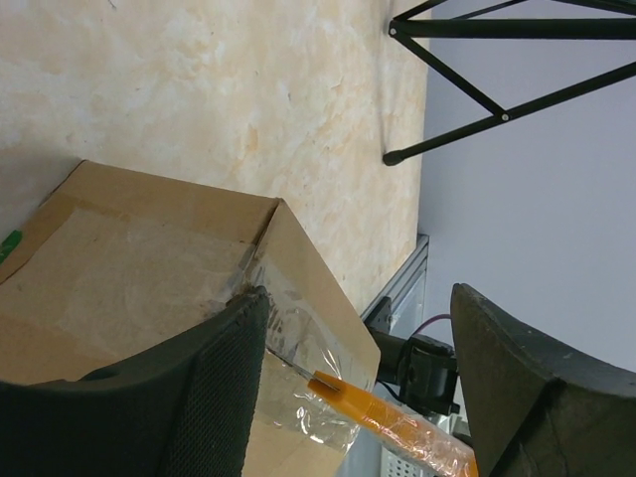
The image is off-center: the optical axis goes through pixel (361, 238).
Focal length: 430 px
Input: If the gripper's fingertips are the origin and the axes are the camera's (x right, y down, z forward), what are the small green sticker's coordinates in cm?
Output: -15.1, -1.3, 3.0
